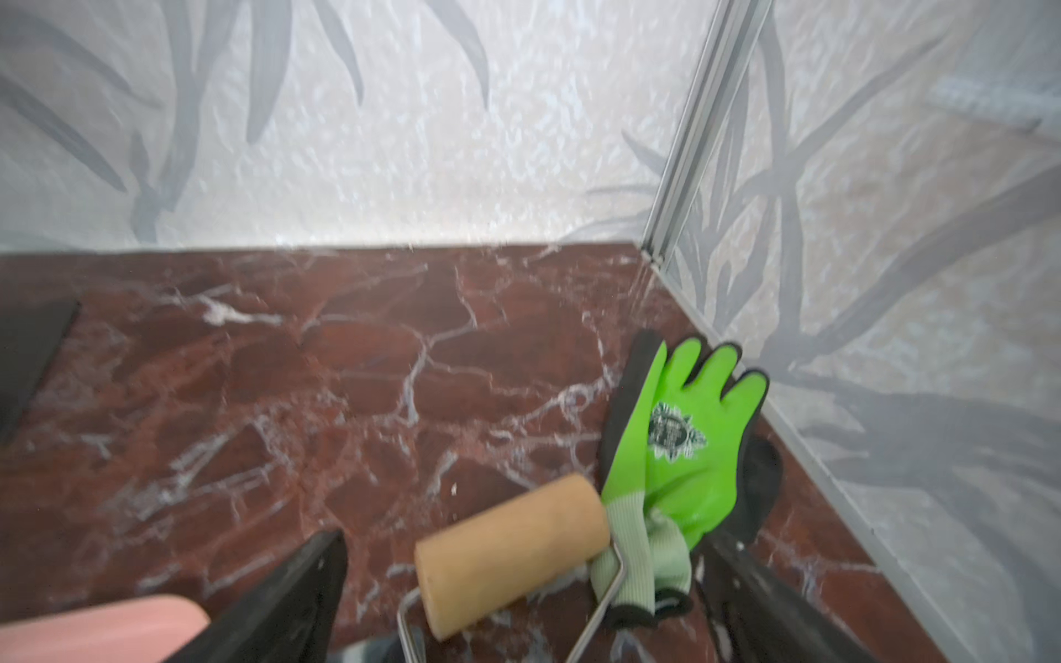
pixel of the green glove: (684, 436)
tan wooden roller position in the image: (511, 550)
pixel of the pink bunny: not in this picture
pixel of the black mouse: not in the image
